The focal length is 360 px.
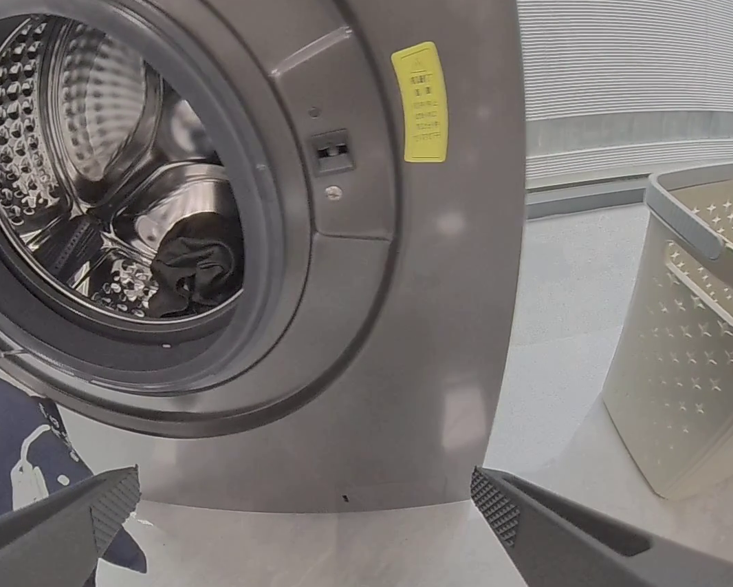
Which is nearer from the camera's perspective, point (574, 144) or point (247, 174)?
point (247, 174)

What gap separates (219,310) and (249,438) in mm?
127

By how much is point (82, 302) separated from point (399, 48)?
38.0cm

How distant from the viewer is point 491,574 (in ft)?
1.201

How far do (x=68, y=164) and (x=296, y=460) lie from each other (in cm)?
55.5

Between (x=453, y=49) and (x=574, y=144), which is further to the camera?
(x=574, y=144)

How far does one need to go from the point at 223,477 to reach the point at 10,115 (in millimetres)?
562

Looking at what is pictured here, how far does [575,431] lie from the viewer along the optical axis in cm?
50.0

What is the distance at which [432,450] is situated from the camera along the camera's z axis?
337 millimetres

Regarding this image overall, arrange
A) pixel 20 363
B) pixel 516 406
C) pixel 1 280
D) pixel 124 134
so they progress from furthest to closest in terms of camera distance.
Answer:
pixel 516 406, pixel 124 134, pixel 20 363, pixel 1 280

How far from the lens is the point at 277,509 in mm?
444

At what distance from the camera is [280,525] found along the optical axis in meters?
0.445

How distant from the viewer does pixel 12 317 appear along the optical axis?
0.231 metres

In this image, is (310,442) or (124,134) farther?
(124,134)

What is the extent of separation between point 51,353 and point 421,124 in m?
0.361

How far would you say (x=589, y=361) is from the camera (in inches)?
23.47

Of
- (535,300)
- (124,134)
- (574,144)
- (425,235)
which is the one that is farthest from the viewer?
(574,144)

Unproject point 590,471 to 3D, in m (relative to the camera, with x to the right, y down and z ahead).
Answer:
(0.328, 0.247, 0.447)

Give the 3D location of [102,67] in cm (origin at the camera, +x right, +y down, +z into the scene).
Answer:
(-35.0, -31.9, 35.2)

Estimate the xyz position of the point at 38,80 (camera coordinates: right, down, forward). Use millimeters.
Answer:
(-445, -308, 318)

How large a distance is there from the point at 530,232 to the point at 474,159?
0.894 metres

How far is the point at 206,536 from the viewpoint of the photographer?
43.1 cm

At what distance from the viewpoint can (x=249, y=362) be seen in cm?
25.6
